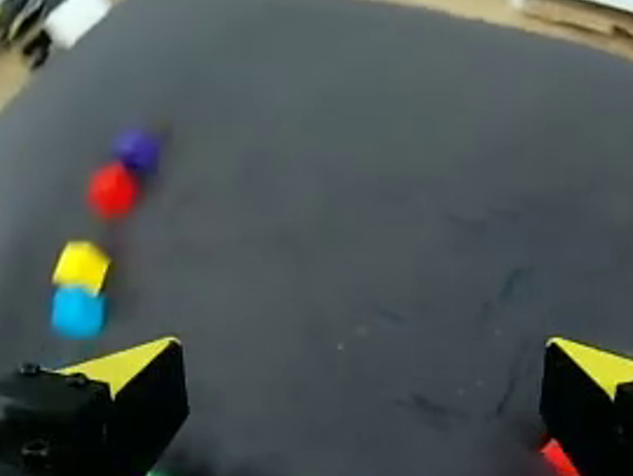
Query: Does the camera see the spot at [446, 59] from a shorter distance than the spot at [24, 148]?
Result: yes
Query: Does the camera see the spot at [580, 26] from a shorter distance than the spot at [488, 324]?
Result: no
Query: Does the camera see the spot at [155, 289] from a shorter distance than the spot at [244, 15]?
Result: yes
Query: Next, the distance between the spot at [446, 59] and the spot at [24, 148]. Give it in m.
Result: roughly 0.548 m
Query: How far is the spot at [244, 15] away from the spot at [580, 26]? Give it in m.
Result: roughly 1.331 m
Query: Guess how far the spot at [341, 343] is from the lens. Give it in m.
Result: roughly 0.312 m
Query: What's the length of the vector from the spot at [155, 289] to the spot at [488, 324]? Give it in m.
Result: roughly 0.252 m
